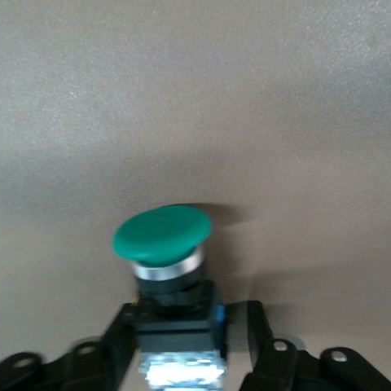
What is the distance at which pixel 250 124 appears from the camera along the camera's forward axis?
125 millimetres

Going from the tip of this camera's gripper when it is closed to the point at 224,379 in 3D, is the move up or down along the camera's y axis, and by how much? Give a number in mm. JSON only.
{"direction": "down", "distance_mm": 32}

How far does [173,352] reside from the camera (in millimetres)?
117

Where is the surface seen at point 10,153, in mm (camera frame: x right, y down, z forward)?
(-82, -19, 144)

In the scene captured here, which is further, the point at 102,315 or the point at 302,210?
the point at 102,315

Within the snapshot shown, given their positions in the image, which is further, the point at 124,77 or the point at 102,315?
the point at 102,315

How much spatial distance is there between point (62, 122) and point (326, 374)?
13.8 centimetres

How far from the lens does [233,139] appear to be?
12.7 centimetres

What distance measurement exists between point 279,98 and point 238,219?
0.173 feet

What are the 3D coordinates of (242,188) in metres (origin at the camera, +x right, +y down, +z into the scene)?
(0.020, -0.003, 0.132)

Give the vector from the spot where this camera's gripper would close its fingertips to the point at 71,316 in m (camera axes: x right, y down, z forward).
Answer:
(-0.062, -0.002, 0.000)

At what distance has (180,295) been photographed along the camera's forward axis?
11.5 cm

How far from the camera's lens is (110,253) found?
15.0 cm

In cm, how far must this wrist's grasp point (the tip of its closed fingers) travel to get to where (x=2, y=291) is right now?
9.9

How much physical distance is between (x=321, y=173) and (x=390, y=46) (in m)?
0.051

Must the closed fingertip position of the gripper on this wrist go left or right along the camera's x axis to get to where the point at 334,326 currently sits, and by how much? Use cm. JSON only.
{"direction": "right", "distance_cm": 6.7}

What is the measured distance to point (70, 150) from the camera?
139mm

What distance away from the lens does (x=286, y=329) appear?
0.486 feet

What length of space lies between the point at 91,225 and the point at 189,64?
8.3cm

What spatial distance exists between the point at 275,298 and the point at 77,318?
0.329 ft

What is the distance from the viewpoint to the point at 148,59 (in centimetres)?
12.4

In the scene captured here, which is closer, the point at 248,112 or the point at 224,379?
the point at 248,112

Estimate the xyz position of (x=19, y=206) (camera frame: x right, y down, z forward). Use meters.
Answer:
(-0.081, 0.005, 0.150)

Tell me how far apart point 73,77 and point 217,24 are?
61 mm

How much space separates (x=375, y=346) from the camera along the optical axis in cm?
14.4
